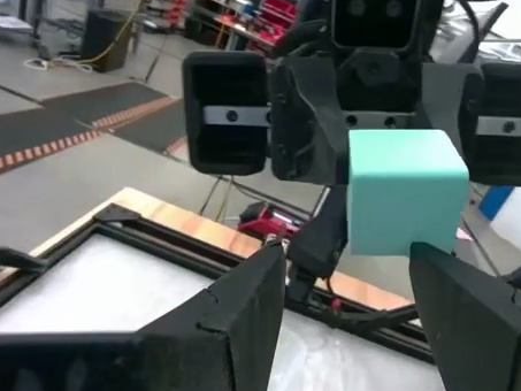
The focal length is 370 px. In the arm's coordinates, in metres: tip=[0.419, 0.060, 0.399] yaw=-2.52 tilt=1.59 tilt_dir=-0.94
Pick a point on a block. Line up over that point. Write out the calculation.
Block: at (405, 189)
Going straight down, the gripper lands at: (350, 256)
Gap right in the picture: about 0.002 m
Gap up in the picture: about -0.009 m (measured in the arm's xy plane; from this camera angle, the point appears above the landing spot)
Picture right, in the arm's axes = (cos(yaw), sin(yaw)) = (cos(-2.52), sin(-2.52)) = (-0.813, -0.582)
Picture up, in the arm's axes = (-sin(yaw), cos(yaw)) = (0.582, -0.813)
Move = gap right * picture right + gap up * picture up = 0.002 * (-0.813, -0.582) + (-0.009) * (0.582, -0.813) = (-0.007, 0.006) m
New position = tip + move = (0.419, 0.060) + (-0.007, 0.006) = (0.412, 0.066) m
Distance to move = sqrt((-0.007)^2 + 0.006^2) = 0.009 m
Lined up before the move (within 0.02 m)? 0.009 < 0.02, so yes
